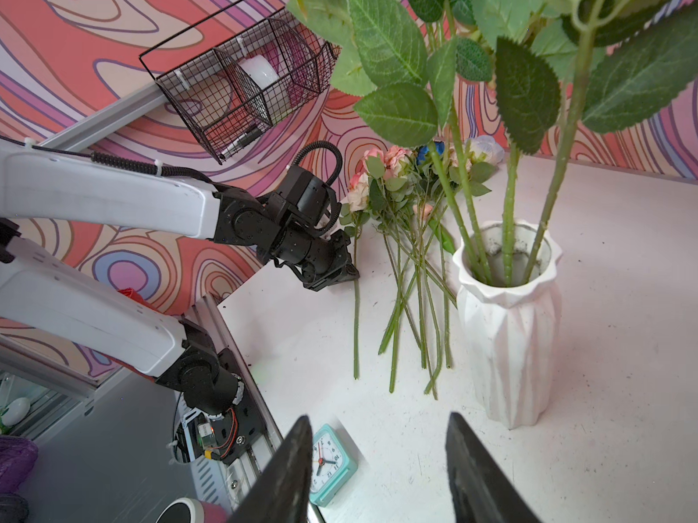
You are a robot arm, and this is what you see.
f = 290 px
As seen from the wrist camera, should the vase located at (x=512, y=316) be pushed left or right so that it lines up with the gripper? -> Left
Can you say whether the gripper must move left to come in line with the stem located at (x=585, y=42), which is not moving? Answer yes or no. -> No
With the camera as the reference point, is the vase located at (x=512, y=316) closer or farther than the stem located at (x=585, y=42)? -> Farther
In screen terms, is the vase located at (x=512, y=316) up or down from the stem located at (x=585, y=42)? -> Down
